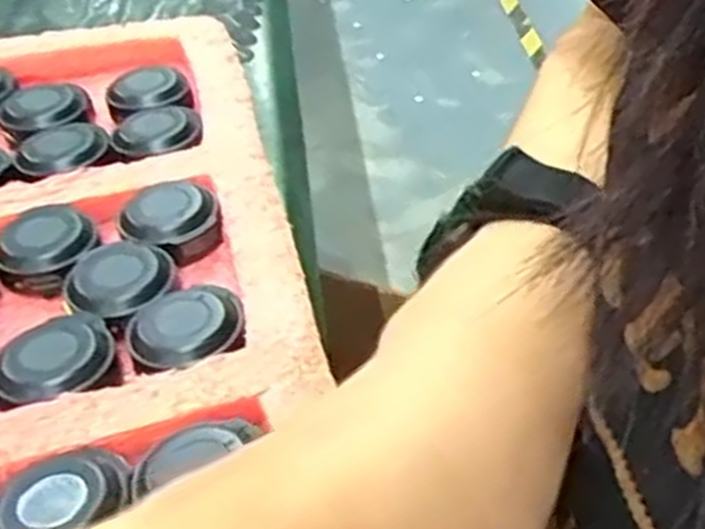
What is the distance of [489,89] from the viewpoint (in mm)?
1867

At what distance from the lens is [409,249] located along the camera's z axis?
4.959ft

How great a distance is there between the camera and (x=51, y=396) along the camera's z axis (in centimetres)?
24.0

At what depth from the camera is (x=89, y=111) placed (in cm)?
35.9

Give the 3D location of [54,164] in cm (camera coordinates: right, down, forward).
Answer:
(-9.5, -3.3, 31.7)

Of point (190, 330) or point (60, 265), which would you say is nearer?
point (190, 330)

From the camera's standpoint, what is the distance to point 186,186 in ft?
0.98

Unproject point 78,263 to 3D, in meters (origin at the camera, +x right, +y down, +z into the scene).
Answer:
(-0.076, -0.001, 0.276)

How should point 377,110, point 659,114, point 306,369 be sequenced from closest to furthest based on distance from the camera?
point 659,114 → point 306,369 → point 377,110

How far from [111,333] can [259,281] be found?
41 millimetres

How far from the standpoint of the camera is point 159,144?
320mm

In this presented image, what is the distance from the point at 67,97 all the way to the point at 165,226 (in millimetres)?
90

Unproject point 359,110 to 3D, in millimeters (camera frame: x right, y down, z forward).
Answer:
(15, -296, 1794)

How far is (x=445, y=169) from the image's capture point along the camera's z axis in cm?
165.7

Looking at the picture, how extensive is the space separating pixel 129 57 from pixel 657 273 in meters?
0.27

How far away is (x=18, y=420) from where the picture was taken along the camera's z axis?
0.23 metres

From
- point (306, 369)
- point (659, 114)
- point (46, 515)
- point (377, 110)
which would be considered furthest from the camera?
point (377, 110)

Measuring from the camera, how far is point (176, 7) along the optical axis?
1.567 feet

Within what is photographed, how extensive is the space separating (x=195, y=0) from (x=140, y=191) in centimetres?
20.9

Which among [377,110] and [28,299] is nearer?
[28,299]

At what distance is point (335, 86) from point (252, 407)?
1.65 meters

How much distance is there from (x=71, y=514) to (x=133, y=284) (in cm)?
7.2

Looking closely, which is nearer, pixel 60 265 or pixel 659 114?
pixel 659 114
